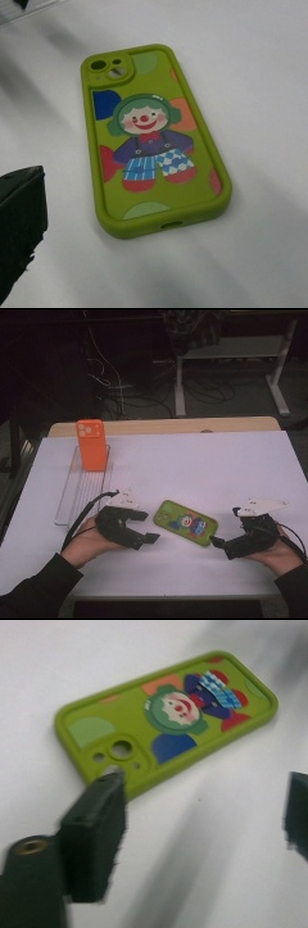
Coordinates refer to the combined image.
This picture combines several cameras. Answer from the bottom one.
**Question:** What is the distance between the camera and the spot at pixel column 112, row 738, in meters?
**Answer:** Its depth is about 0.176 m.

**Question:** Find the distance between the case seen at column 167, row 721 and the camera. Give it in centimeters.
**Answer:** 18.7 cm.

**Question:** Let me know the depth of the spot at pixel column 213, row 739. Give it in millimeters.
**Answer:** About 182 mm from the camera.

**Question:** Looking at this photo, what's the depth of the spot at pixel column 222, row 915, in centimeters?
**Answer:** 14.1 cm or so.

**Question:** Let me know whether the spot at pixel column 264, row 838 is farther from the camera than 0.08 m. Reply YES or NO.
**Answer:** YES

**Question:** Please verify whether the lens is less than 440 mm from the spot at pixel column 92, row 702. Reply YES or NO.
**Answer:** YES

